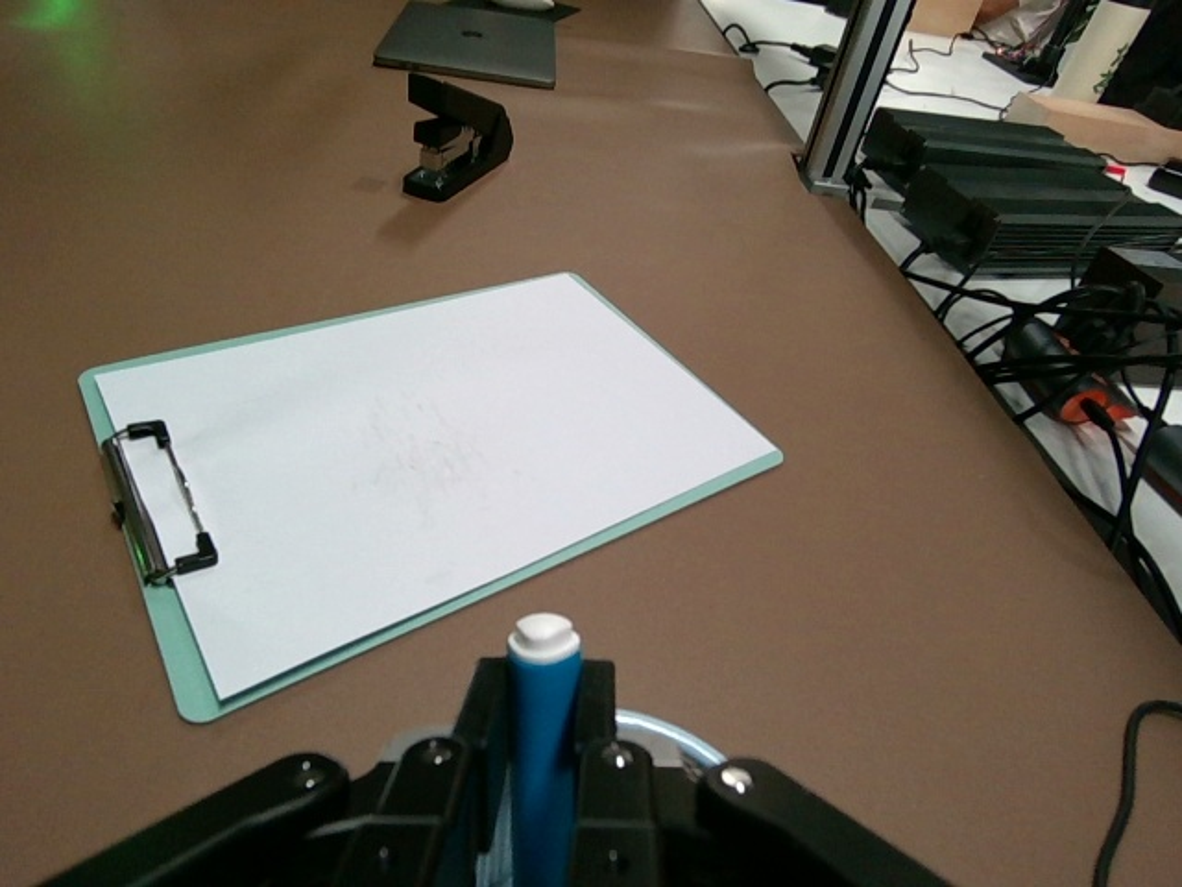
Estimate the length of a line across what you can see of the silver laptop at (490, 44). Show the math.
Physical size ≈ 21.2 cm
Endpoints: (388, 31), (555, 53)
Size in the image = √((555 - 388)² + (53 - 31)²) = 168 px
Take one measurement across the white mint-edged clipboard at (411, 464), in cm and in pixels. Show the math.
Physical size ≈ 29.7 cm
Endpoints: (159, 542), (694, 377)
Size in the image = √((694 - 159)² + (542 - 377)²) = 560 px
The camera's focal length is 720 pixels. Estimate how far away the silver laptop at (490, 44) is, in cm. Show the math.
Depth = focal length · physical size / size in the image = 720 · 21.2 / 168 = 90.9 cm
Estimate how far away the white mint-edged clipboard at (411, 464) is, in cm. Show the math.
Depth = focal length · physical size / size in the image = 720 · 29.7 / 560 = 38.2 cm
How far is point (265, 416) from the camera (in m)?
0.36
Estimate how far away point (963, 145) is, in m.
0.77
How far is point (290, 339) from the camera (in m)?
0.41
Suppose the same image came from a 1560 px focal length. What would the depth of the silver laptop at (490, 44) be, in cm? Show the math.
Depth = focal length · physical size / size in the image = 1560 · 21.2 / 168 = 196.9 cm
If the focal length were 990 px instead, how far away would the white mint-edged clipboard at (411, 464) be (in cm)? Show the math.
Depth = focal length · physical size / size in the image = 990 · 29.7 / 560 = 52.5 cm
